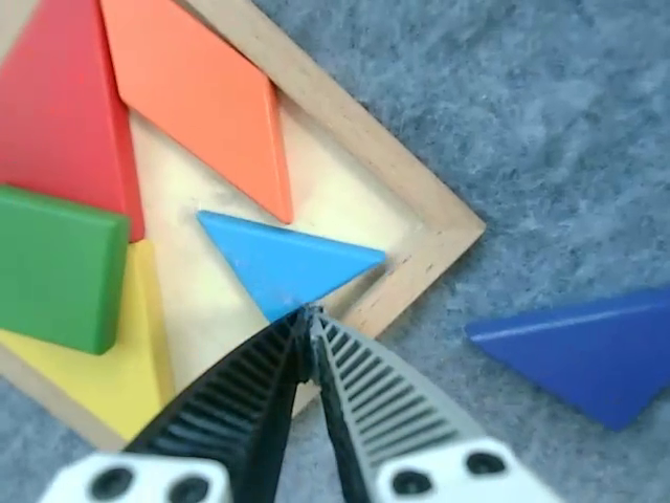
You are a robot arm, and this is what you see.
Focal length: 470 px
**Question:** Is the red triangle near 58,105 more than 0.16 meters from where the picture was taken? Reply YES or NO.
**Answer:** NO

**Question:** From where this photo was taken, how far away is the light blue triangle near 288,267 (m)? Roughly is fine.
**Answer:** 0.12 meters

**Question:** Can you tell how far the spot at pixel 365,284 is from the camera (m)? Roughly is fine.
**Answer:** 0.12 meters

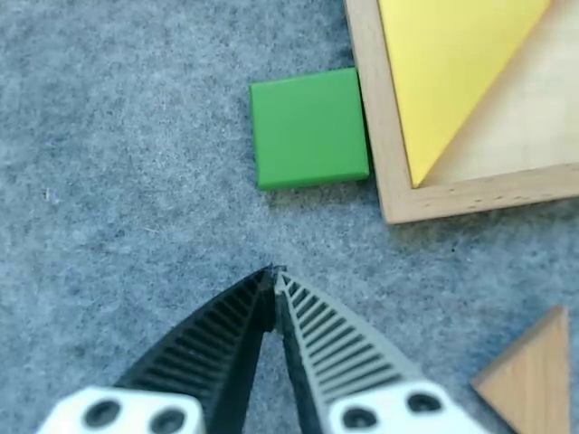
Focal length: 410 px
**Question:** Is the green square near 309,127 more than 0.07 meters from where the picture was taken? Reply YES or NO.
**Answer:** YES

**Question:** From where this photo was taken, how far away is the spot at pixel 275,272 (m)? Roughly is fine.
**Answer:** 0.13 meters

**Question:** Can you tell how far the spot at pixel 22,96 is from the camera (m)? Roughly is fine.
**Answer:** 0.15 meters

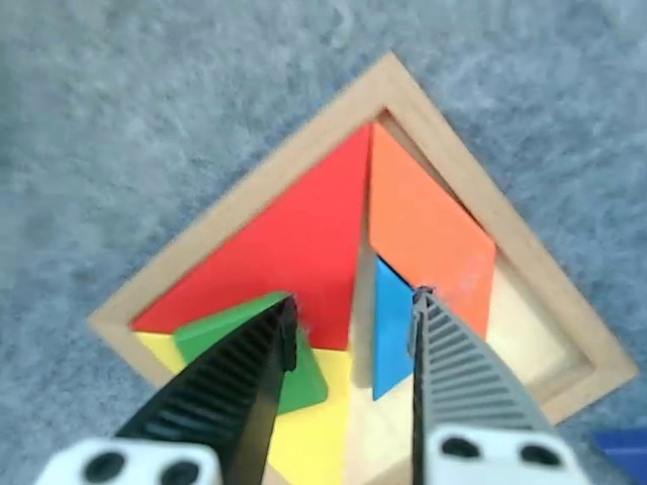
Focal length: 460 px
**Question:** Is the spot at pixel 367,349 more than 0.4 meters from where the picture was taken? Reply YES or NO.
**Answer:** NO

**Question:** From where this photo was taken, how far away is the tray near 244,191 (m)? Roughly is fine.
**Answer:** 0.13 meters

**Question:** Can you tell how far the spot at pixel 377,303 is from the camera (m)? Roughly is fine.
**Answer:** 0.13 meters

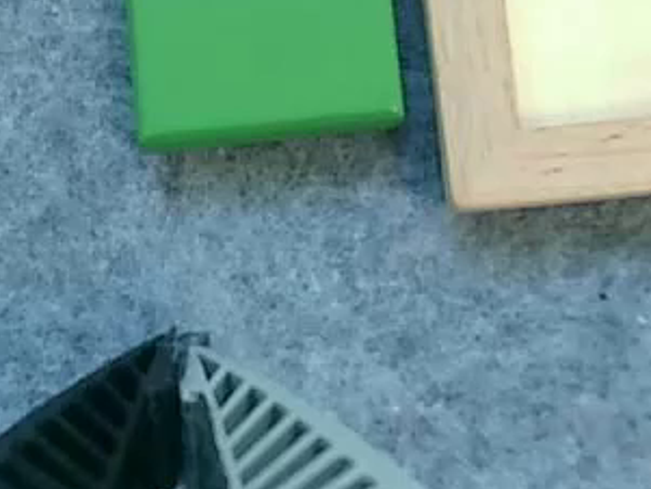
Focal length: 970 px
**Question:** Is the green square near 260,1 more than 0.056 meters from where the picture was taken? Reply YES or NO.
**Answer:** YES

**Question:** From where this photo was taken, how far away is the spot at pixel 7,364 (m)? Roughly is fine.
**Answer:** 0.13 meters

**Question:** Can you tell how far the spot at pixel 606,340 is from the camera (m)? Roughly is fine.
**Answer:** 0.13 meters

